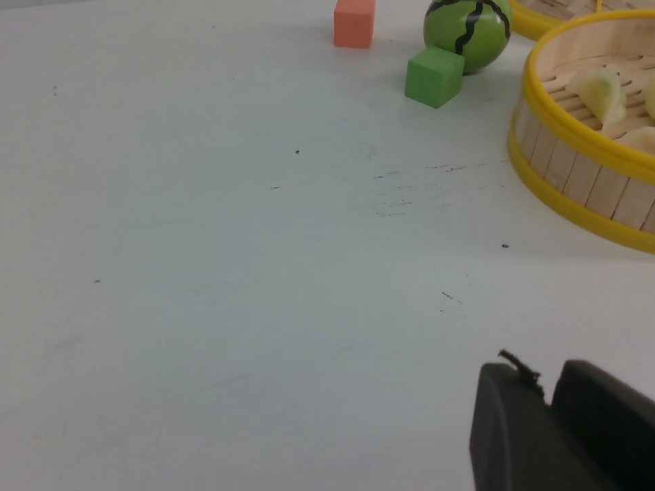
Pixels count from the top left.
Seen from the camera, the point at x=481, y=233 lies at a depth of 42cm.
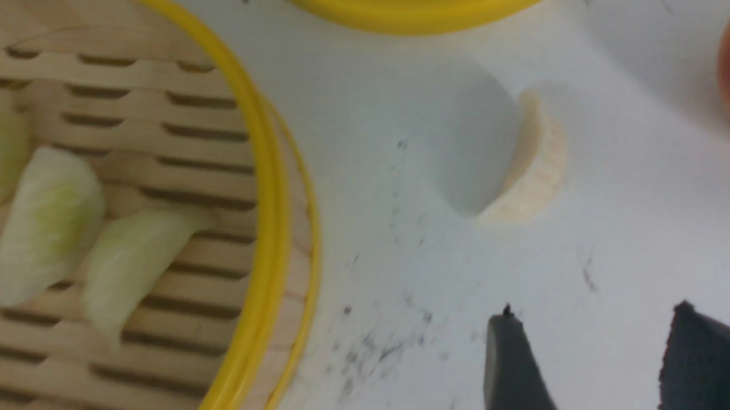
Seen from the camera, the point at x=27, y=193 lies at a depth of 22cm.
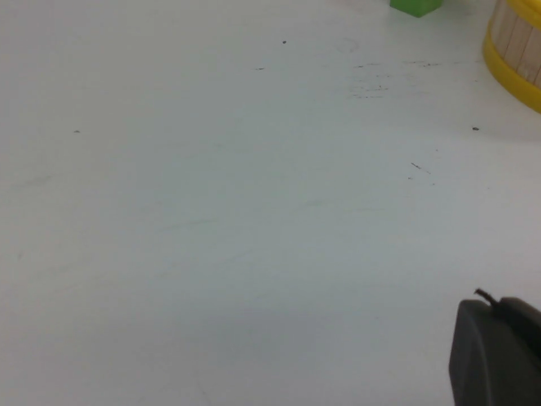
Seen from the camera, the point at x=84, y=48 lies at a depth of 42cm.
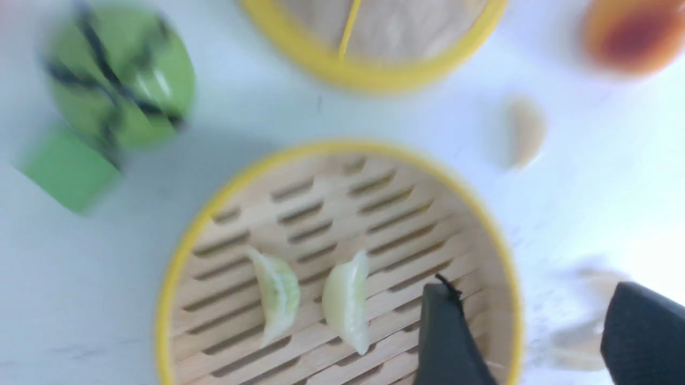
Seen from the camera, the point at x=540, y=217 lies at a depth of 38cm.
